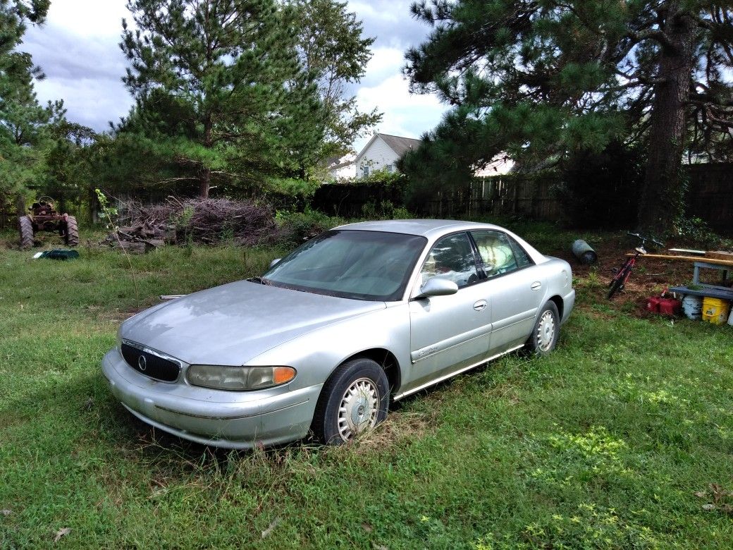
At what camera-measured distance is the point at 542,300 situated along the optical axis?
4.98m

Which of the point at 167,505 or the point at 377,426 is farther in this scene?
the point at 377,426

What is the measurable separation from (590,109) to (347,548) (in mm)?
7179

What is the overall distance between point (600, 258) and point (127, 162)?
13161 mm

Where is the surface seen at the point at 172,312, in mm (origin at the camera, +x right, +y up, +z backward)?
(-1343, -261, -3695)

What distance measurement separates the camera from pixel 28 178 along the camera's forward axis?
596 inches

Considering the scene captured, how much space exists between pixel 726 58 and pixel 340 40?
2014cm

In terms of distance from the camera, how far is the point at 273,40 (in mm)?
16188

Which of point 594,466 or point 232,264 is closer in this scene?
point 594,466

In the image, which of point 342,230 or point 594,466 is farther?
point 342,230

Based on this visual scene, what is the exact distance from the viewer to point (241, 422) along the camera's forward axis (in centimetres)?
285

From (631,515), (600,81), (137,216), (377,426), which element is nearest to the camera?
(631,515)

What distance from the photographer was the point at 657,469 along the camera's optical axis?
3102 mm

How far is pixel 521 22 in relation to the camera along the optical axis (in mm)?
8688

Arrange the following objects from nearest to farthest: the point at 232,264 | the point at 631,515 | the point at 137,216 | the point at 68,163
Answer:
the point at 631,515, the point at 232,264, the point at 137,216, the point at 68,163

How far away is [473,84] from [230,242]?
7.97m

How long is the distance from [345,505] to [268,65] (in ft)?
49.6

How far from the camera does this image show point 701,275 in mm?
8180

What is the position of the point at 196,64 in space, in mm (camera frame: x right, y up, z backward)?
(-4996, 6200, -15742)

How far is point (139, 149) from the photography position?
15.4m

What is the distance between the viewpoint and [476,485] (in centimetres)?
295

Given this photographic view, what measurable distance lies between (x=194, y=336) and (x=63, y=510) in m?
1.09

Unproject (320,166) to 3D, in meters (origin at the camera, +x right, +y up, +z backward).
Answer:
(-2.39, 5.63, -27.62)
